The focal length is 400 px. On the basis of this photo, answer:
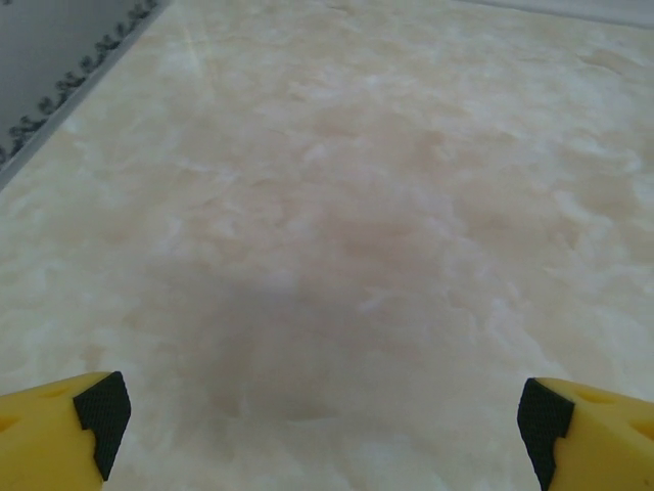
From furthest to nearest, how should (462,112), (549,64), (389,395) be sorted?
(549,64)
(462,112)
(389,395)

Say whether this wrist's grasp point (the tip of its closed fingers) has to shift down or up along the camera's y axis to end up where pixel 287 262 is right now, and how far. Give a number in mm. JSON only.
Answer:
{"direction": "up", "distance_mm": 27}

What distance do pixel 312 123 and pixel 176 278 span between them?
13.7 centimetres

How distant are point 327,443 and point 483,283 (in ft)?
0.364

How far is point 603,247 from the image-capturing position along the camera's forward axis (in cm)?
22.0

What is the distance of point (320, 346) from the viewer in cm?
19.0

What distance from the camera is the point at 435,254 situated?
8.56 inches

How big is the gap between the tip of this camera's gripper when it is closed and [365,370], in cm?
9.5

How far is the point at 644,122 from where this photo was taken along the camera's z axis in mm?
273

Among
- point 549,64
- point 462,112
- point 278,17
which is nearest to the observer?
point 462,112

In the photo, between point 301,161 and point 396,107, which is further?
point 396,107

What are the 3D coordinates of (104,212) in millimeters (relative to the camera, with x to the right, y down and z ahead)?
(-125, -21, 231)

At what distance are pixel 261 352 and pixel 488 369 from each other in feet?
0.348

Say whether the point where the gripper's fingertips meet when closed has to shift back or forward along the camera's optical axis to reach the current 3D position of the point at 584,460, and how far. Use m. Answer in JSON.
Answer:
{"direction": "back", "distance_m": 0.021}

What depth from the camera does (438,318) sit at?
0.198 meters

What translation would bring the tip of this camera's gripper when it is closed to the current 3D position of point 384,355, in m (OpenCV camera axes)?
(0.029, 0.016, 0.094)

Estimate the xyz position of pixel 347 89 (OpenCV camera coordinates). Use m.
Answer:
(0.020, -0.115, 0.289)

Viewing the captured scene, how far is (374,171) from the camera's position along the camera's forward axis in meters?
0.249

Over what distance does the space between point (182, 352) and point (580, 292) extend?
0.663 ft

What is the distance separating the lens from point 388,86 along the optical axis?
29.2 cm

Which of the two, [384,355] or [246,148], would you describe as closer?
[384,355]

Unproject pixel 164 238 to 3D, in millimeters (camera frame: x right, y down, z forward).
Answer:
(-86, -6, 222)

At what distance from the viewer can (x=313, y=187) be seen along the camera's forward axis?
0.241 meters

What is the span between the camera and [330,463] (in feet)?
0.539

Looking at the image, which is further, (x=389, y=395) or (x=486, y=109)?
(x=486, y=109)

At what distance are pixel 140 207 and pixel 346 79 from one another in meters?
0.172

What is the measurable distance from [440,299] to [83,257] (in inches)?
7.50
